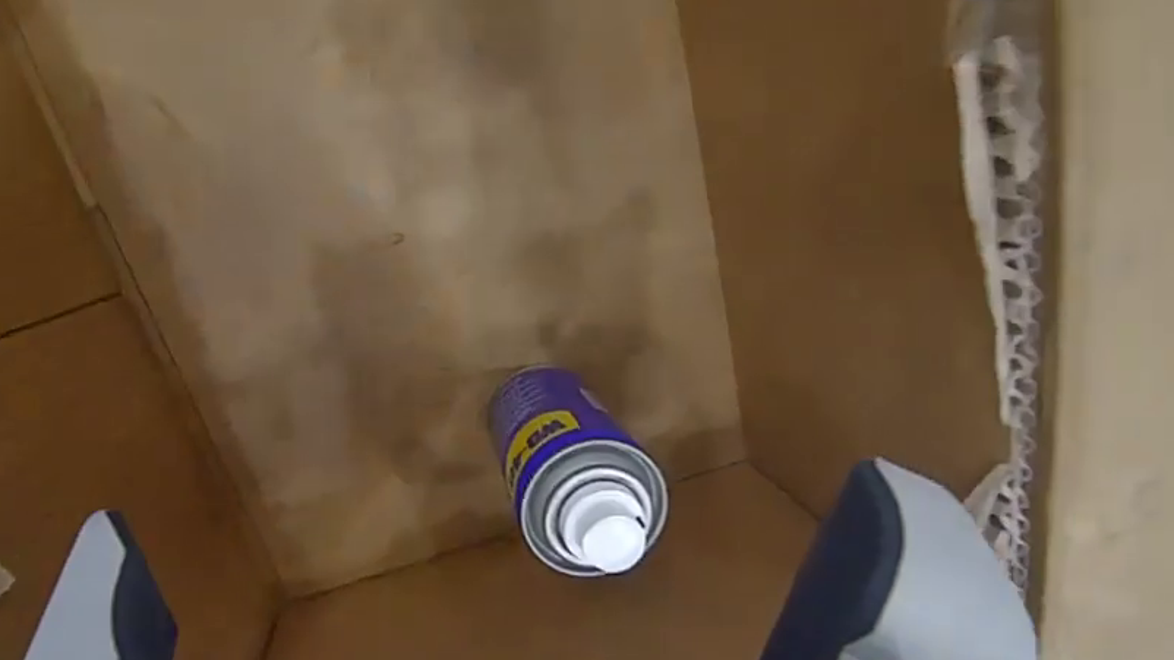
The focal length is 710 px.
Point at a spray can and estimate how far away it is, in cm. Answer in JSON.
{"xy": [586, 490], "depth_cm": 19.1}
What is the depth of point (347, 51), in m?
0.240
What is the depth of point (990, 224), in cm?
13.2
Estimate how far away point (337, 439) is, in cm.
28.7
